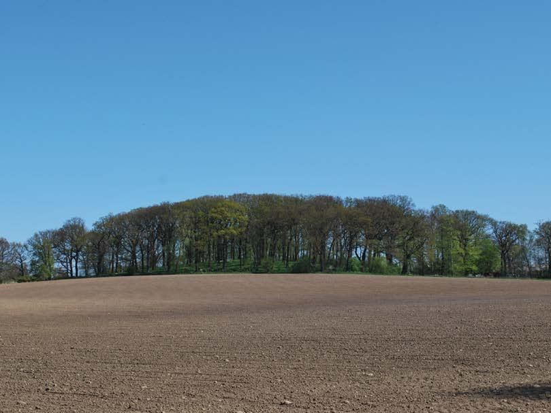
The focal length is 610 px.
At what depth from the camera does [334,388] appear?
12.7m

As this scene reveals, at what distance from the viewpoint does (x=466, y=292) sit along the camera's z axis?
163 feet

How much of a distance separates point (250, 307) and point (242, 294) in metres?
15.5

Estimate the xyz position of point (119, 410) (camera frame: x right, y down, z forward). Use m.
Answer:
(-2.89, 3.79, 11.33)

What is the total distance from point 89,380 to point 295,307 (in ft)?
73.1

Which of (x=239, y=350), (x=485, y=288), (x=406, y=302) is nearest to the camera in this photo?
(x=239, y=350)

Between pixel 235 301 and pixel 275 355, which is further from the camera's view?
pixel 235 301

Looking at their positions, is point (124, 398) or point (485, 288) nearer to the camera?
point (124, 398)

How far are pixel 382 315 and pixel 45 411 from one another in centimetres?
1847

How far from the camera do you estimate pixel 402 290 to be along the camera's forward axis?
53.4 m

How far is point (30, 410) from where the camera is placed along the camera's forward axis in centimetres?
1152

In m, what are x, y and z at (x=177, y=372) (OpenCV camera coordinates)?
(-2.38, 4.04, 14.82)

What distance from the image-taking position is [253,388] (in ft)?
42.6

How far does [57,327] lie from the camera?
26.0m

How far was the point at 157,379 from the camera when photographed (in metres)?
14.1

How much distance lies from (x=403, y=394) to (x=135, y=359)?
8049 mm

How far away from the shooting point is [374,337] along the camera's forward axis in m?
19.8

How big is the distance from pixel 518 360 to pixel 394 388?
440cm

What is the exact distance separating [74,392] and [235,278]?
205 ft

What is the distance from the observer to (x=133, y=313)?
33.1 metres

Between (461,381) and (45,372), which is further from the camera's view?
(45,372)

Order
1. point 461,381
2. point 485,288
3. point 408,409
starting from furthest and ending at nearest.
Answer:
point 485,288 → point 461,381 → point 408,409

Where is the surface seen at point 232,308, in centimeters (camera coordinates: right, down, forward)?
(-252, 602, 3579)
